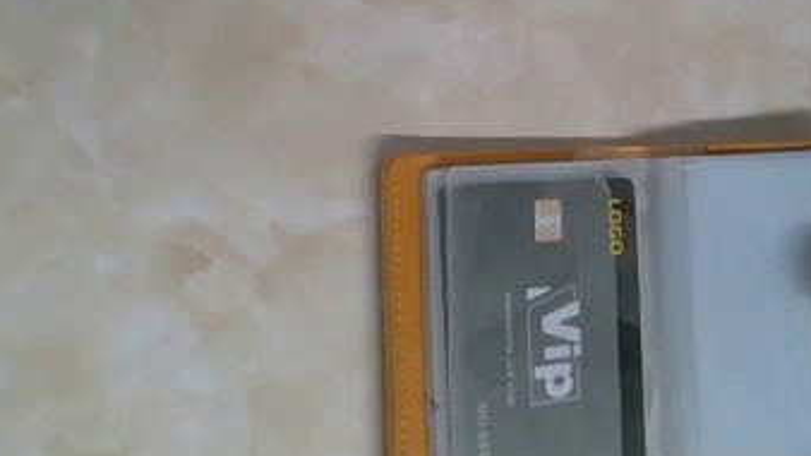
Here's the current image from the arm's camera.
Is the closest approach of the TCP's axis to the black VIP card at <543, 274> within 2 inches? Write 1 for yes and 0 for no.
Answer:
0
In 3D, how far are the fingertips from the card holder at <634, 332>? [inches]
Answer:
Approx. 7.0 inches
Guess how far the black VIP card at <543, 274> is from the lens. [inches]
Answer:
Approx. 9.8 inches
